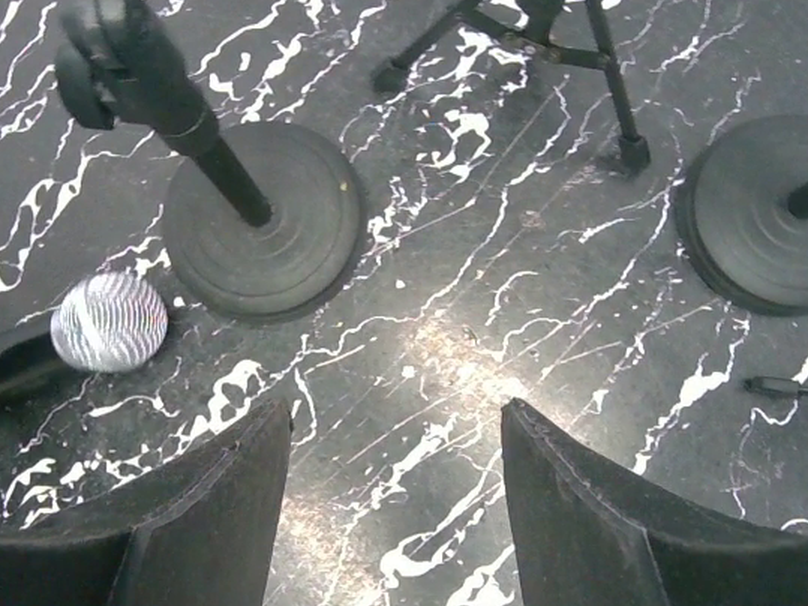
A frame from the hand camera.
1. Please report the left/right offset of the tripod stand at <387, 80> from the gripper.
0.006m to the left
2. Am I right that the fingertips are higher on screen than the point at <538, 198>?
no
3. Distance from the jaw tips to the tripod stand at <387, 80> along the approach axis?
0.247m
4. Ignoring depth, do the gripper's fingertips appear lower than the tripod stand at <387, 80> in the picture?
yes
